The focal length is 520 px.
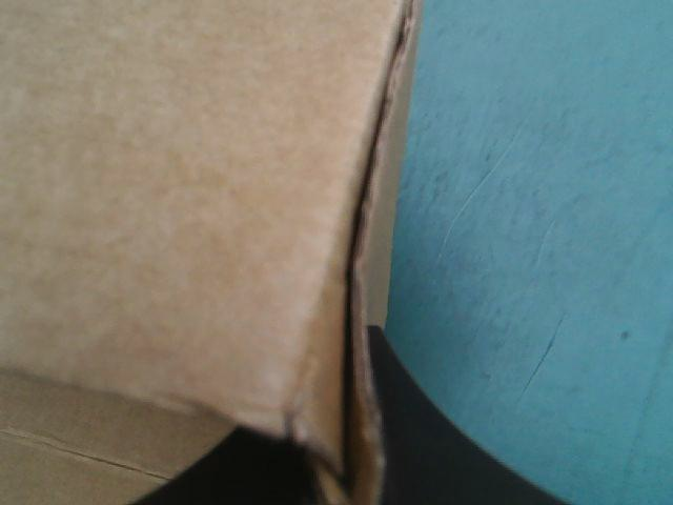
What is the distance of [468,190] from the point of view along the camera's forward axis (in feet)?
0.939

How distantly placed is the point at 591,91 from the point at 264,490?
28.6 cm

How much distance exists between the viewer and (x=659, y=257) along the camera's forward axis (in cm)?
27.1

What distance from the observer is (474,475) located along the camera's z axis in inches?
2.57

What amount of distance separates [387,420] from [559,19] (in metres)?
0.280

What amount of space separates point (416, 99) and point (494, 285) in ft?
0.367

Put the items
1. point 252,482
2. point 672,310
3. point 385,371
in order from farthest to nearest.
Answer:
point 672,310, point 385,371, point 252,482

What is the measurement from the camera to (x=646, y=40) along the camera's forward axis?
283 millimetres

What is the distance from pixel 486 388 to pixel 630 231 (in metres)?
0.111

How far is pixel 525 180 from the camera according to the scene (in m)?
0.283

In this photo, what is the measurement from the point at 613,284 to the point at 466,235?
0.257 feet

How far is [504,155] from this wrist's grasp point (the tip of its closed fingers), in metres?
0.201

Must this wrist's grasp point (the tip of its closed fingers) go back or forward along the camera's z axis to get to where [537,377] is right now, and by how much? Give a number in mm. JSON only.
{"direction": "forward", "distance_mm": 152}

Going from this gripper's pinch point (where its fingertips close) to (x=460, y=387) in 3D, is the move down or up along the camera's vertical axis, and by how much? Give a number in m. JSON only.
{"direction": "down", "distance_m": 0.053}

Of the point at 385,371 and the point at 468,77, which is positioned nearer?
the point at 385,371

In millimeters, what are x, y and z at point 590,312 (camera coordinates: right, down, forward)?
(133, 44, 273)

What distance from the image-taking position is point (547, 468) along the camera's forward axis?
270 millimetres

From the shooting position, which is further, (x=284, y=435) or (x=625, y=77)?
(x=625, y=77)

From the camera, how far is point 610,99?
282 millimetres

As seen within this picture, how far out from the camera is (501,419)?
0.901ft

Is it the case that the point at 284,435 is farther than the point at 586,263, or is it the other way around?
the point at 586,263

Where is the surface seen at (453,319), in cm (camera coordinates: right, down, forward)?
(6.4, 4.9, 28.1)

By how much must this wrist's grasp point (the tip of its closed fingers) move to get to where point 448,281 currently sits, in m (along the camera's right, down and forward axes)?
(0.060, -0.003, 0.161)

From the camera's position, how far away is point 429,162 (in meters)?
0.290

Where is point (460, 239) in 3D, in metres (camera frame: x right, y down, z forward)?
(0.068, 0.006, 0.284)

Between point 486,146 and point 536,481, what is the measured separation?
178mm

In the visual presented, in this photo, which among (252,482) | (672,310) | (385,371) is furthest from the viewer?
(672,310)
